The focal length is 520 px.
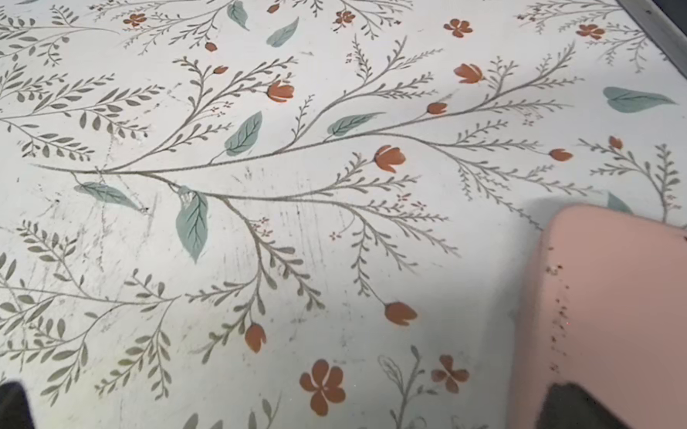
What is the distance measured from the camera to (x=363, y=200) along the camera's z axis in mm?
243

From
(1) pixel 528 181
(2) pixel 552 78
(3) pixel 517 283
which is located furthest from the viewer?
(2) pixel 552 78

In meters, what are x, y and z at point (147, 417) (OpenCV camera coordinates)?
(-0.071, 0.066, 0.194)

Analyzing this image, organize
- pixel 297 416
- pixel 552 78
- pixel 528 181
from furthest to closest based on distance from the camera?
1. pixel 552 78
2. pixel 528 181
3. pixel 297 416

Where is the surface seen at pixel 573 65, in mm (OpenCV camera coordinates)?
(125, -79, 290)

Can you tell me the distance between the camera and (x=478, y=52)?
299mm

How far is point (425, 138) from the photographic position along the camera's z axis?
26.3 centimetres

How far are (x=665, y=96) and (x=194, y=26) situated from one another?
0.27 meters

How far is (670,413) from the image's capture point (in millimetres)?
165

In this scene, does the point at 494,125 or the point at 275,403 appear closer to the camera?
the point at 275,403

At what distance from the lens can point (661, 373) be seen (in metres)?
0.17

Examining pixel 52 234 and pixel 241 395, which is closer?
pixel 241 395

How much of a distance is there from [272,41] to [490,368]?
206mm

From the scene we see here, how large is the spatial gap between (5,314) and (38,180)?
0.07 m

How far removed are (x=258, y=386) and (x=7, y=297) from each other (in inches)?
4.54

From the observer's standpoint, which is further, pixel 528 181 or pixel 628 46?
pixel 628 46

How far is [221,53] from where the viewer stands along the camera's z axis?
302mm

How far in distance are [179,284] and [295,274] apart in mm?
49

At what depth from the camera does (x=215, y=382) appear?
200 millimetres

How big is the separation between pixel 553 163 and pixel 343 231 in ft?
0.34

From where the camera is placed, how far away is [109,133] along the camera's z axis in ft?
0.88

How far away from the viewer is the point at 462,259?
227 mm

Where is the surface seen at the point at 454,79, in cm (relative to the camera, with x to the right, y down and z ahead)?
(6.0, -7.1, 28.6)
